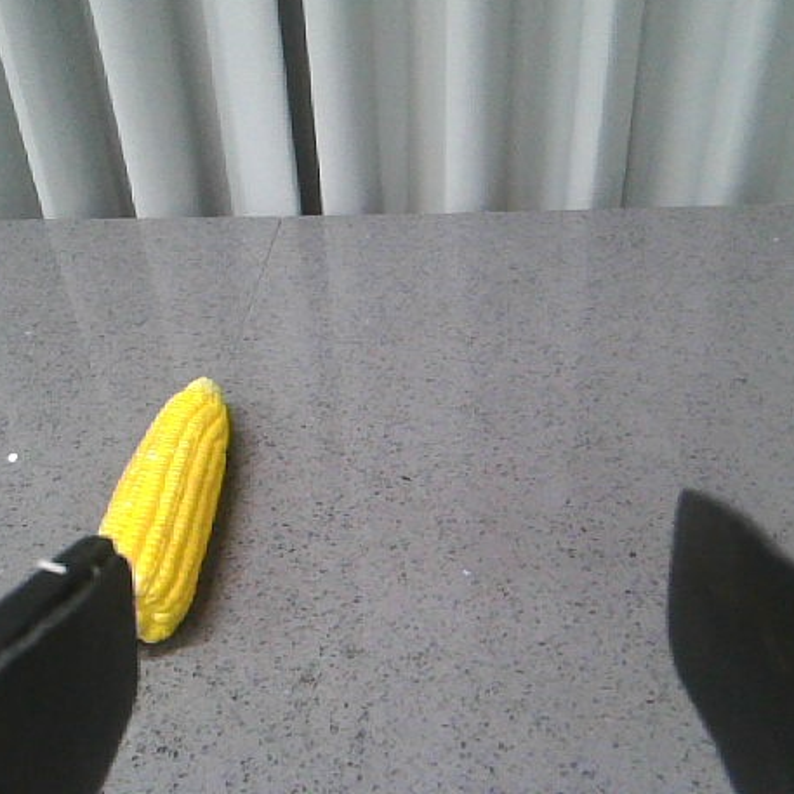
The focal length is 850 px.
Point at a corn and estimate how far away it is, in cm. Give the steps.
Pixel: (158, 520)
Edges: (114, 493), (213, 519)
Span in the image = √((213 - 114)² + (519 - 493)²) = 102 px
Physical span ≈ 4.8 cm
Distance from the camera = focal length × physical span / span in the image = 850 × 4.8 / 102 = 40.0 cm
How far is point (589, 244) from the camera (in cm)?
71.6
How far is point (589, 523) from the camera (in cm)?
44.4
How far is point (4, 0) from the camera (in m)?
0.693
